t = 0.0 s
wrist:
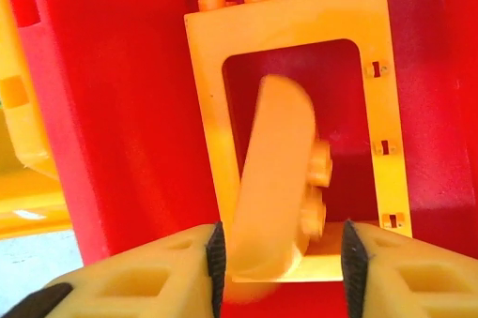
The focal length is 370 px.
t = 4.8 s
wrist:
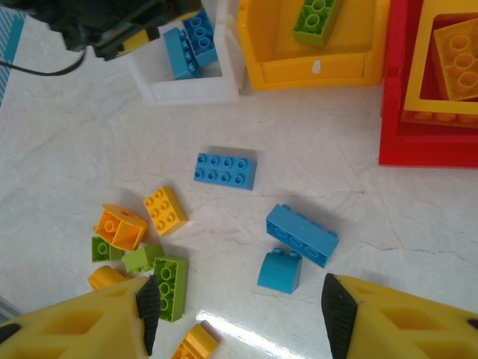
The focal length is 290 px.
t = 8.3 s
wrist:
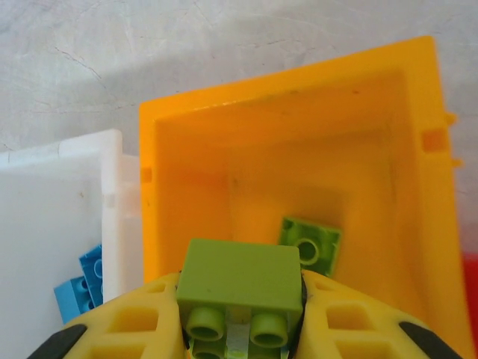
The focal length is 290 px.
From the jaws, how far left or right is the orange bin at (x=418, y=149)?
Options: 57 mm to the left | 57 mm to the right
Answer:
57 mm to the right
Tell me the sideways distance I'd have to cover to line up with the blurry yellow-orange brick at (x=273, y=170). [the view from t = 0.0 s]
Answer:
3 mm to the left.
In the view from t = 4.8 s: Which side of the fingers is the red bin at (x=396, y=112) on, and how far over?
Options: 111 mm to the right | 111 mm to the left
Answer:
111 mm to the right
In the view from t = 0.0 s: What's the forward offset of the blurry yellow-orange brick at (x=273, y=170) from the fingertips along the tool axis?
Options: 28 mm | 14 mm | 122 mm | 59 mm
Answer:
28 mm
